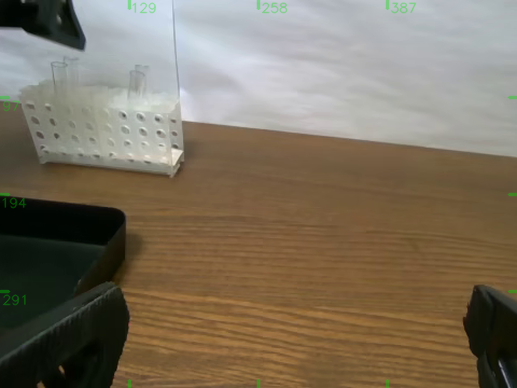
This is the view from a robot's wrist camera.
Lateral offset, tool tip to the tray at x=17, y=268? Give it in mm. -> left by 252
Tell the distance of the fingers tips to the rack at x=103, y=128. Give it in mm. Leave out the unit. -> 441
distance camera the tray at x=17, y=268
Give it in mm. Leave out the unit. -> 313
